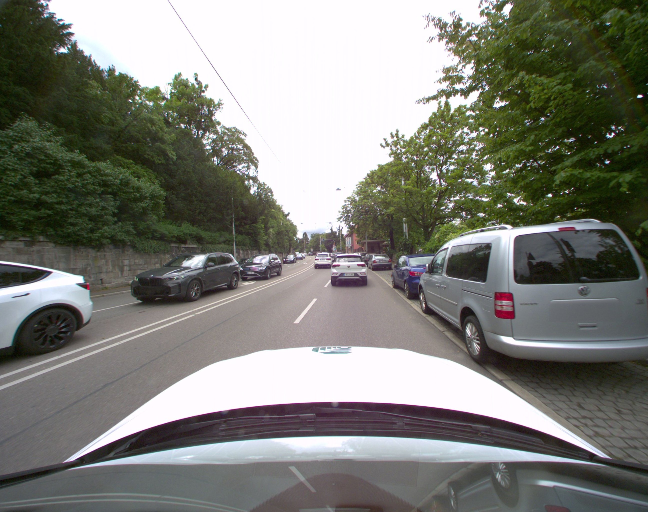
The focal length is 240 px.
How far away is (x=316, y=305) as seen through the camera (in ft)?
23.8

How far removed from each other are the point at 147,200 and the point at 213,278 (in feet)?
26.6

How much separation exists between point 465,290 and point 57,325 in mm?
6672

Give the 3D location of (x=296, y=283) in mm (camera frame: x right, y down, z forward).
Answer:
(-1665, 1522, 12786)

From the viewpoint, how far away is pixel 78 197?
10.6 metres

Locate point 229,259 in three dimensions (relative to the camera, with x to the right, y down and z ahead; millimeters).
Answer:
(-4717, 217, 11551)

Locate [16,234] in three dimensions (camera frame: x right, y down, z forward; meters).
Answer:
(-11.35, -0.71, 8.81)

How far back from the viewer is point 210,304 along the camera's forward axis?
25.9ft

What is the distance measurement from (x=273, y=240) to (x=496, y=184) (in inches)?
1483

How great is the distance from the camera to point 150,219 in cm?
1421

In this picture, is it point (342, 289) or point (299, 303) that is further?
point (342, 289)

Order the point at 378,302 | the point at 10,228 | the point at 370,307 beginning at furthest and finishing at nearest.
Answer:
the point at 10,228 → the point at 378,302 → the point at 370,307

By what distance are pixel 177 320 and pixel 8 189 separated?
856 cm

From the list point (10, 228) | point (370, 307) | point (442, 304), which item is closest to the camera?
point (442, 304)

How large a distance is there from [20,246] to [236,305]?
887 cm

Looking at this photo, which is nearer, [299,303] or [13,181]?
[299,303]

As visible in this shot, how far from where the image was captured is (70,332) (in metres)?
4.30

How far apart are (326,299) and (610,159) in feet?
23.6

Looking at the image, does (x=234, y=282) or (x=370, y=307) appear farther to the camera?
(x=234, y=282)

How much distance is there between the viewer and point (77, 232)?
10358 mm

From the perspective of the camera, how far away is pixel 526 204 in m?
7.50

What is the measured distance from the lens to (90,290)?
479 centimetres

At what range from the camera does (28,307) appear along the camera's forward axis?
377 cm
